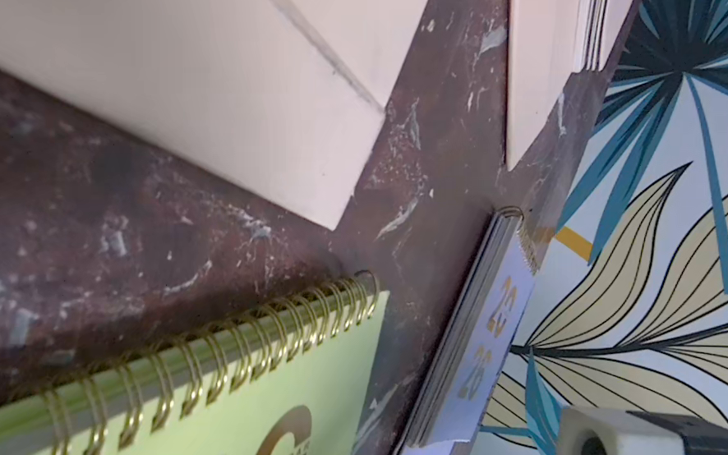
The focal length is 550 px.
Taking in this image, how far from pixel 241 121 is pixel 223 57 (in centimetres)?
1.6

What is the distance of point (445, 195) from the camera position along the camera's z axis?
0.902 ft

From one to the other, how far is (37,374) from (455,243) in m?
0.247

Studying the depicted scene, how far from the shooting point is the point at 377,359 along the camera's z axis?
0.870 feet

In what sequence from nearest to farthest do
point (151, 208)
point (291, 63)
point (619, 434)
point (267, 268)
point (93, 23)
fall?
point (93, 23), point (151, 208), point (291, 63), point (267, 268), point (619, 434)

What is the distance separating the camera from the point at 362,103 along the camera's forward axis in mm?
162

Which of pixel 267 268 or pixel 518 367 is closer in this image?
pixel 267 268

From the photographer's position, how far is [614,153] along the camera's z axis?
0.652m

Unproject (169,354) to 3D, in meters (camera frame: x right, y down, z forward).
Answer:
(-0.042, 0.026, 0.114)

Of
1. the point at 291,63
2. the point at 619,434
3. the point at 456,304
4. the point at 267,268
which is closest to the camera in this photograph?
the point at 291,63

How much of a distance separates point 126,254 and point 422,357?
9.86 inches

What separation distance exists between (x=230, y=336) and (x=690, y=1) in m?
0.643

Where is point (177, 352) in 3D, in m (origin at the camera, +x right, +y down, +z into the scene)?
(-0.041, 0.026, 0.115)

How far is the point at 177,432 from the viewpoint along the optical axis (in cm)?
11.3

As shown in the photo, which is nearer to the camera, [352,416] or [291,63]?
[291,63]

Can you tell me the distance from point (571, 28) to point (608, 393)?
1.408ft

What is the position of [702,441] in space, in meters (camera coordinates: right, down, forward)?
(0.098, 0.061, 0.205)

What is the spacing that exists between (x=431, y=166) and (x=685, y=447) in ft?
0.386

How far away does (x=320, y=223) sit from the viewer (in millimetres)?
167

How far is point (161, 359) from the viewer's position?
111mm

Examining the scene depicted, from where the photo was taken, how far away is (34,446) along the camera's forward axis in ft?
0.262

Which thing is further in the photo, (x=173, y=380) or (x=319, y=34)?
(x=319, y=34)

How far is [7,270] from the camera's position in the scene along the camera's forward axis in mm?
80
